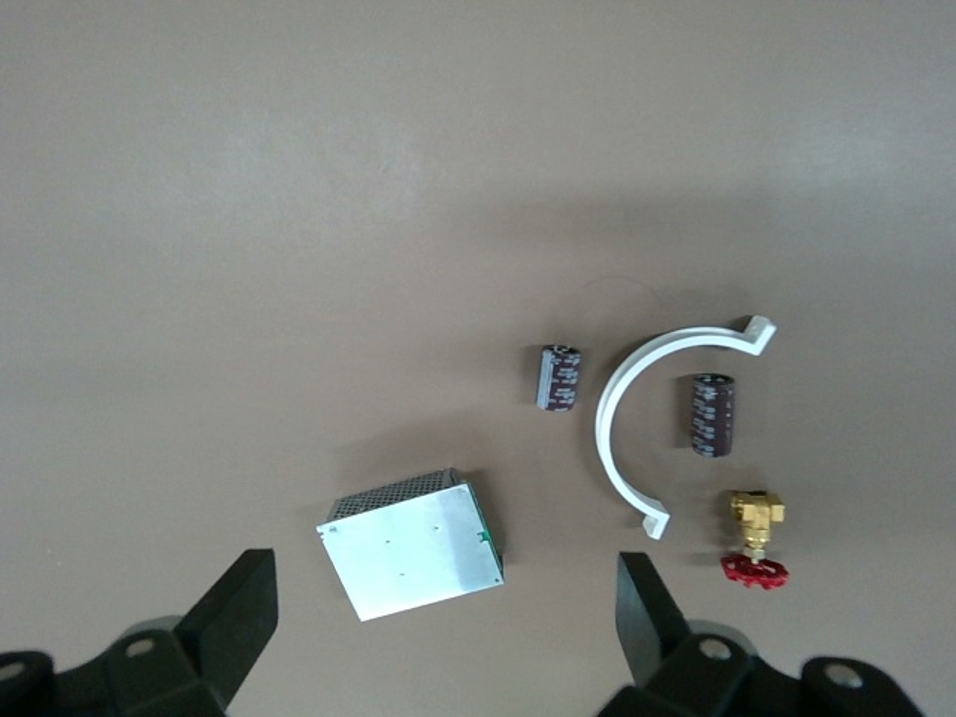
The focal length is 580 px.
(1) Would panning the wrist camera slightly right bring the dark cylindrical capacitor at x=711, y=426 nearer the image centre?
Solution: yes
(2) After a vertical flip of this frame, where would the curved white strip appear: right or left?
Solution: right
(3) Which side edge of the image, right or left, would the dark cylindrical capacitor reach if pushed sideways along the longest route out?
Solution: left
